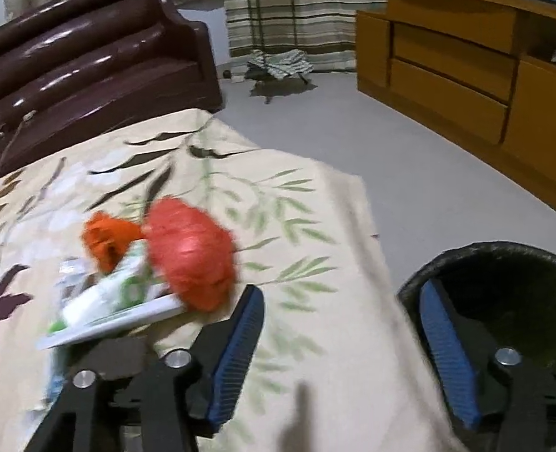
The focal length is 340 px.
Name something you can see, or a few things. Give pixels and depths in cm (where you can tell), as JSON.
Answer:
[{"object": "orange net bag", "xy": [190, 261]}, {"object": "bed", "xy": [281, 195], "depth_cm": 26.5}]

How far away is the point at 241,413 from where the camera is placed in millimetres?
149

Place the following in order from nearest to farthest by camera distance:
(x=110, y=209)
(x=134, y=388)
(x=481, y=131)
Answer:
1. (x=134, y=388)
2. (x=110, y=209)
3. (x=481, y=131)

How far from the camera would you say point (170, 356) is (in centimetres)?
8.2

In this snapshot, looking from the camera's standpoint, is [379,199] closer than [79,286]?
No

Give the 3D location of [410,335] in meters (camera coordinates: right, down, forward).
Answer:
(0.085, 0.074, 0.205)

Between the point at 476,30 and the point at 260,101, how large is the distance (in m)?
1.301

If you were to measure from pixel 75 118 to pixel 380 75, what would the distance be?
1555mm

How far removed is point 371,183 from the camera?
1220 mm

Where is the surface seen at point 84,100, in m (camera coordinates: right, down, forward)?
(-1.068, -0.630, 1.523)

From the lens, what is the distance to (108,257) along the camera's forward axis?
0.216 meters

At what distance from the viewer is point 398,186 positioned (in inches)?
46.29

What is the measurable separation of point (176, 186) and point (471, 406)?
11.47 inches

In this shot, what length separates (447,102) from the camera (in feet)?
4.032

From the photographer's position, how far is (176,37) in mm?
1725

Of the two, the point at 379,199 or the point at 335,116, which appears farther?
the point at 335,116

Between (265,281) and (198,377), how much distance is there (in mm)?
127

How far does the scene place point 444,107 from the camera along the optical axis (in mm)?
1262
